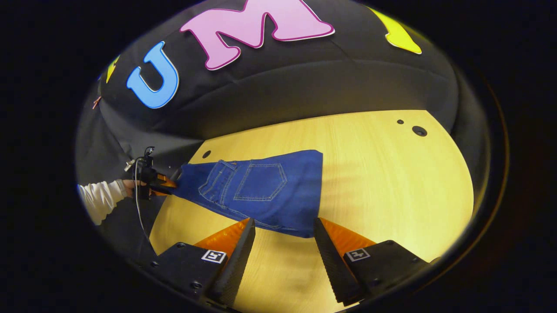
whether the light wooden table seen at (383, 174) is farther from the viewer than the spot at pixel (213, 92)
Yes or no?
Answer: No
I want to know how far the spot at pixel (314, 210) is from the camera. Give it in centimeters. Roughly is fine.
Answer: ~24 cm
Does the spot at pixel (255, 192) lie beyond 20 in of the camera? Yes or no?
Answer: No
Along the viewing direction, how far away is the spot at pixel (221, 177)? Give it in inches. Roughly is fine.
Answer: ~14 in
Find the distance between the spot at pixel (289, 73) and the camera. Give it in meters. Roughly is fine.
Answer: ~0.33 m
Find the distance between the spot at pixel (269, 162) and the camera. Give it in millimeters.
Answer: ~347 mm
